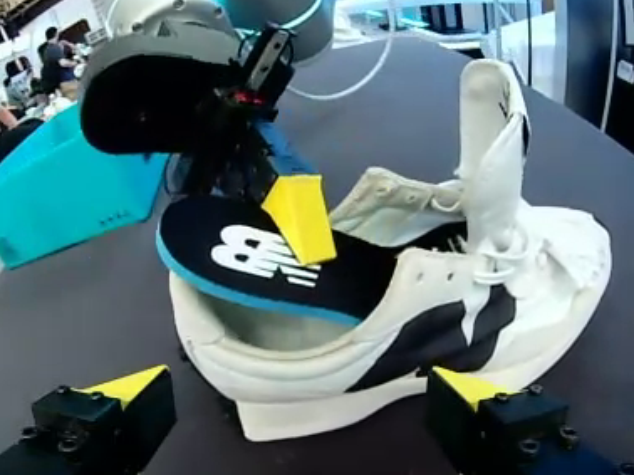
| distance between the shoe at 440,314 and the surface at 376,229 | 2.6 inches |
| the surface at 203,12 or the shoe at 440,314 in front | the shoe at 440,314 |
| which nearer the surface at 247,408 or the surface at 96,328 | the surface at 247,408 |
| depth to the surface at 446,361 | 6.5 inches |
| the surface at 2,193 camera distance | 13.3 inches |
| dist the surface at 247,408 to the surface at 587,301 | 8.3 inches |
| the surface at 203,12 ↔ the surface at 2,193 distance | 15.0 inches |
